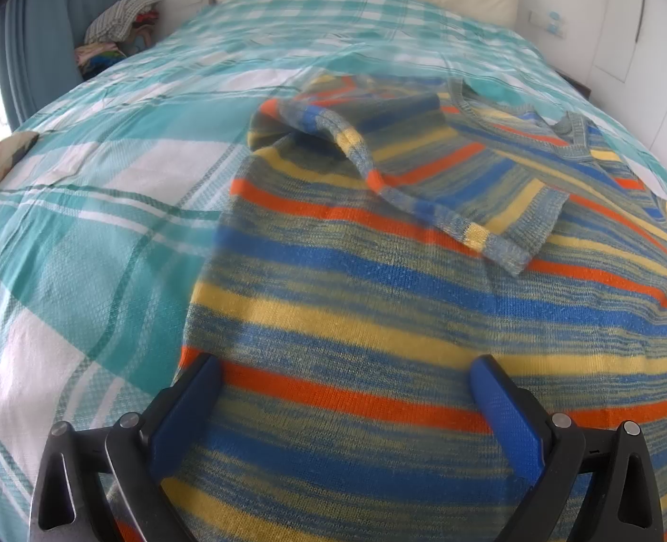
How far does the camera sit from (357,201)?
0.137m

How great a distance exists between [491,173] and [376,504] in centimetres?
18.1

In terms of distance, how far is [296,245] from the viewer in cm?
11.9

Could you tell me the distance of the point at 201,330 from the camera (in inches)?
3.75

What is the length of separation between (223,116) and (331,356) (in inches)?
8.54

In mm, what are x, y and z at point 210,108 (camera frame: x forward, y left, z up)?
(221, 113, 147)

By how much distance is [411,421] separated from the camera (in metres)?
0.079

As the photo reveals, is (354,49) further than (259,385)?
Yes

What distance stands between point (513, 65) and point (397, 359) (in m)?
0.818

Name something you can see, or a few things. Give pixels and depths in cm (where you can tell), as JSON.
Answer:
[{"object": "V-shaped neckline", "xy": [567, 134], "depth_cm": 20.9}, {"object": "bed", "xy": [87, 187]}]

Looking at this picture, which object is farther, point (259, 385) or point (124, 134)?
point (124, 134)

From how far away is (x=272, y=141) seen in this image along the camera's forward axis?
16.5 cm

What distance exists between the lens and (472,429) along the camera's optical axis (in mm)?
76

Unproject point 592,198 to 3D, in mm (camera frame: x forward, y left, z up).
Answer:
(152, -195, 56)

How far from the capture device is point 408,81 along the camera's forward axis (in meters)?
0.252

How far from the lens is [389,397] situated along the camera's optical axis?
83 mm

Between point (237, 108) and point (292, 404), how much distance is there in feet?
0.776

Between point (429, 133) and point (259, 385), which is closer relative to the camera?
point (259, 385)
